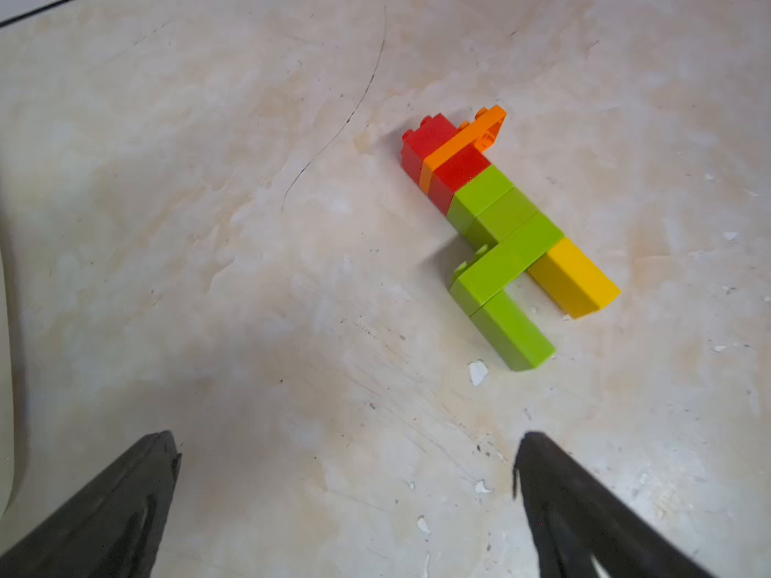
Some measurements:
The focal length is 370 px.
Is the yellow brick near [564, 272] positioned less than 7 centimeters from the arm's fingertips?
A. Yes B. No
B
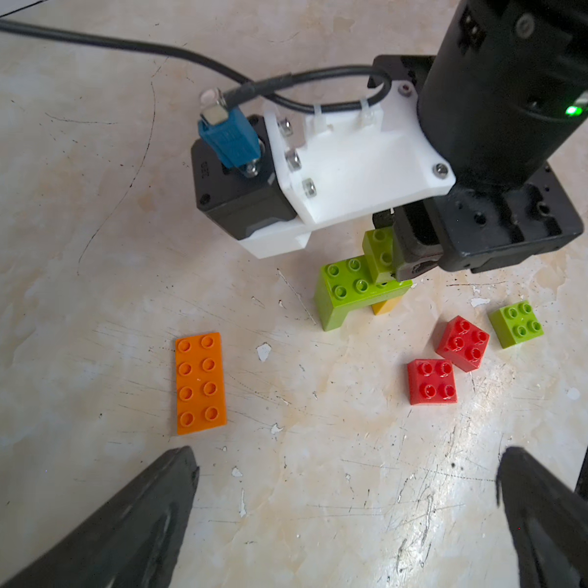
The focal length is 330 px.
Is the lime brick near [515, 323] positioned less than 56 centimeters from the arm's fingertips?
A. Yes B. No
A
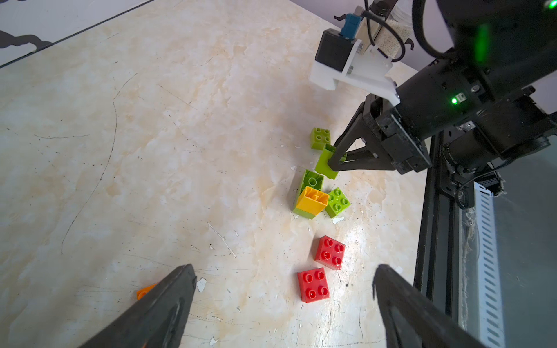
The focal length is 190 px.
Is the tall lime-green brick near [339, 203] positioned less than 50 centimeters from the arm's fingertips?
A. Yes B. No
A
